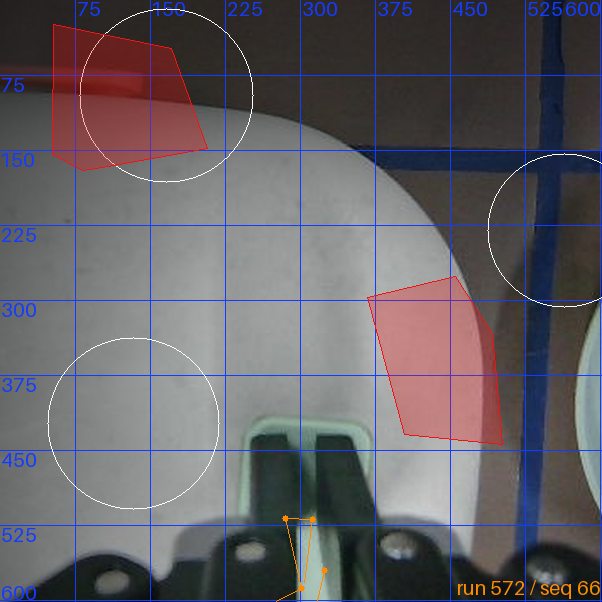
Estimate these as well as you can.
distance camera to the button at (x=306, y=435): 6.2 inches
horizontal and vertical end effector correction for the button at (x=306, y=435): right 0.0 inches and up 0.4 inches
